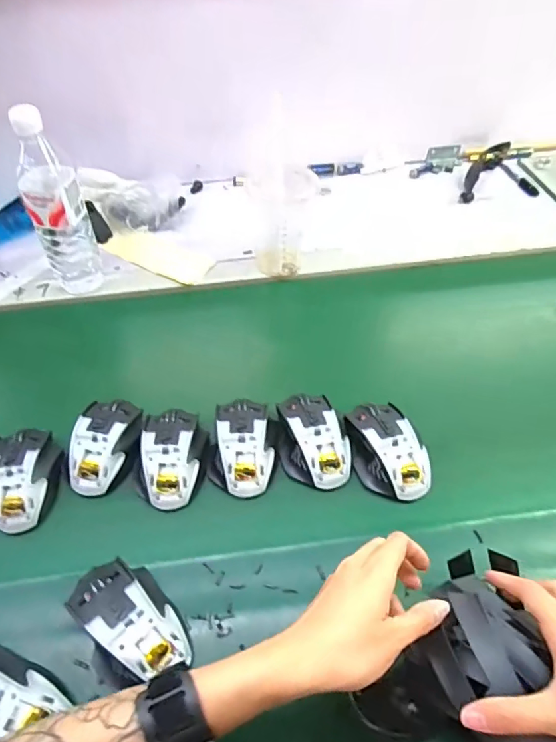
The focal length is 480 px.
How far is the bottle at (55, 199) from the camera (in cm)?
60.8
